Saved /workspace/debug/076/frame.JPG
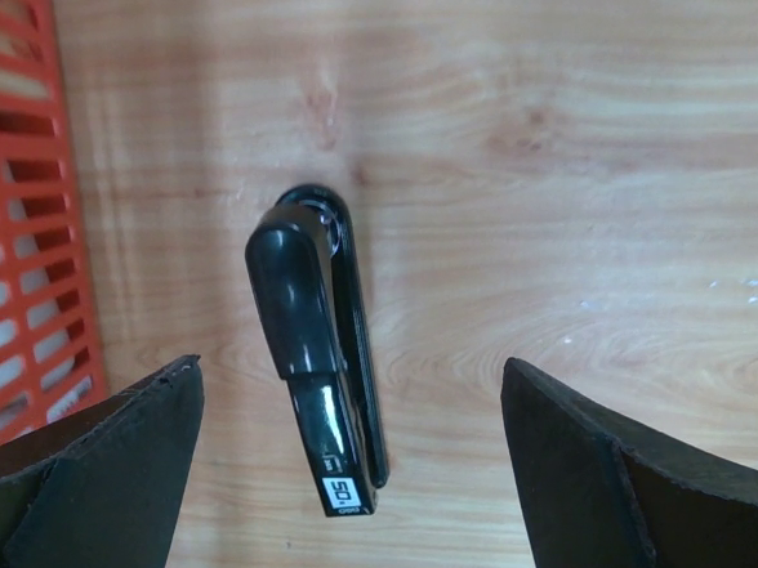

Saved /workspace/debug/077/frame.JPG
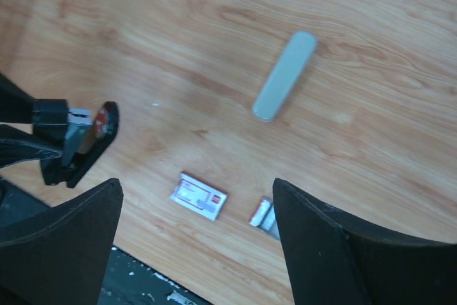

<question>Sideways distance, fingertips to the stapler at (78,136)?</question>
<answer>9.2 centimetres left</answer>
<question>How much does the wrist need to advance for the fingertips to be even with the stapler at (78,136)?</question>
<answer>7.0 centimetres</answer>
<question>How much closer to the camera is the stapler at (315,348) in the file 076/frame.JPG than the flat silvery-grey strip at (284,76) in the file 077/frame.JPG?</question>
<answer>9.0 centimetres</answer>
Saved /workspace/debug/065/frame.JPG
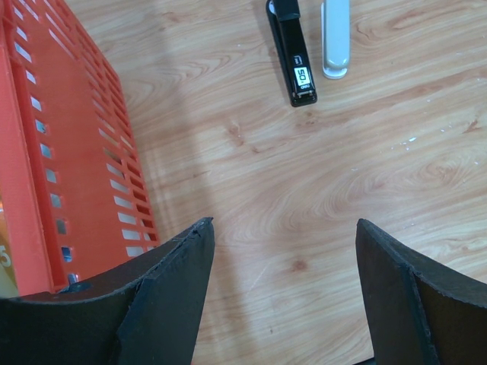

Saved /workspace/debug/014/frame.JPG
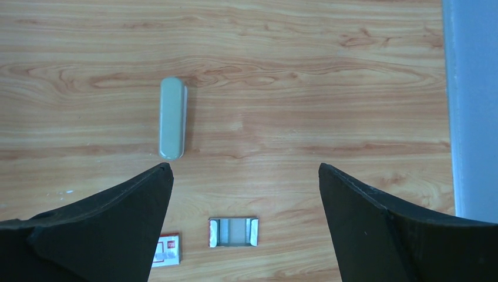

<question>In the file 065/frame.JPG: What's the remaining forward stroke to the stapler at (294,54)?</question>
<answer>26.3 centimetres</answer>
